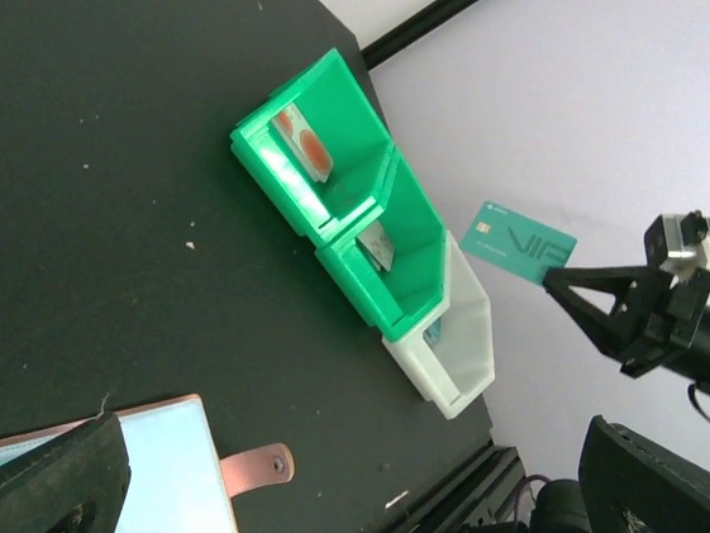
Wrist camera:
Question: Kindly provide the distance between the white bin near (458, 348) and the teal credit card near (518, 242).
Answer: ~0.207 m

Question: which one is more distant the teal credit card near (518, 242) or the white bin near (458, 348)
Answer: the white bin

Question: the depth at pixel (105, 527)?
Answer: ~0.086 m

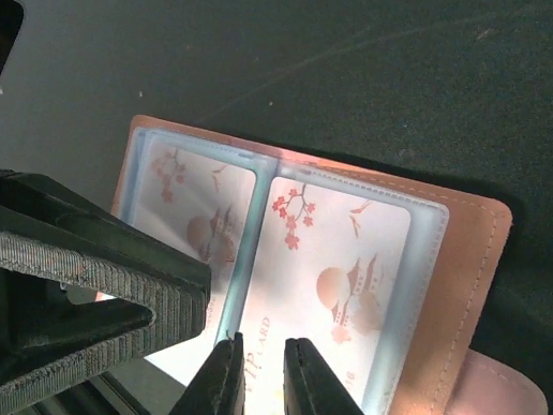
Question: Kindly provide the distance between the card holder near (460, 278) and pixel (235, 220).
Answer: ~0.074 m

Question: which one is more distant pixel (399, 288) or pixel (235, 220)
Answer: pixel (235, 220)

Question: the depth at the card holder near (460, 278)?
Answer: ~0.116 m

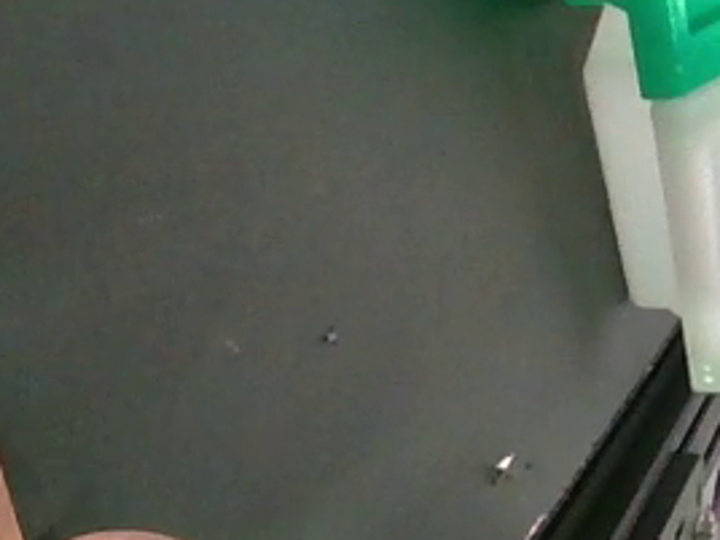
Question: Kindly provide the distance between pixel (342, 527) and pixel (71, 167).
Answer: ~0.091 m

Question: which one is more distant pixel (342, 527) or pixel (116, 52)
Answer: pixel (342, 527)

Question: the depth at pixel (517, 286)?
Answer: ~0.259 m

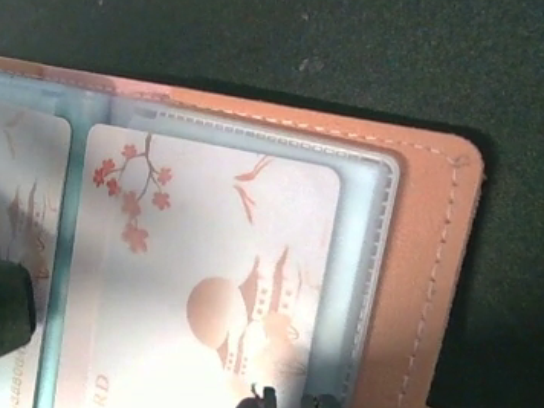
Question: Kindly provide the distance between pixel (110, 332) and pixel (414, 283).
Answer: ~0.062 m

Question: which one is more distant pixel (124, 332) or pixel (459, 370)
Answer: pixel (124, 332)

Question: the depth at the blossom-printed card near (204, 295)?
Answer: ~0.106 m

